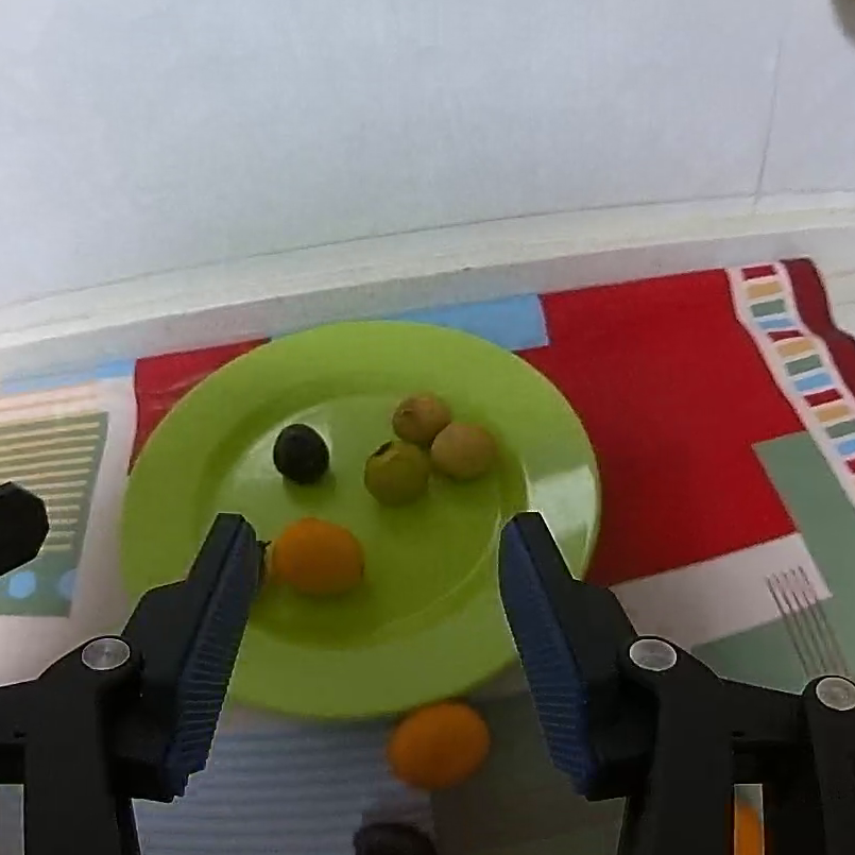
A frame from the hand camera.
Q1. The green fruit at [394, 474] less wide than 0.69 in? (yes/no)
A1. no

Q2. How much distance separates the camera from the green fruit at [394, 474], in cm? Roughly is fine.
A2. About 28 cm.

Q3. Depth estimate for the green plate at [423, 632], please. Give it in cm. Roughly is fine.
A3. That's 24 cm.

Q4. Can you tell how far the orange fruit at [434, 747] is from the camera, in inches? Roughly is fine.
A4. I'd say 8 in.

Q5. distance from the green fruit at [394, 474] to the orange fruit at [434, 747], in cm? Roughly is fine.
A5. 12 cm or so.

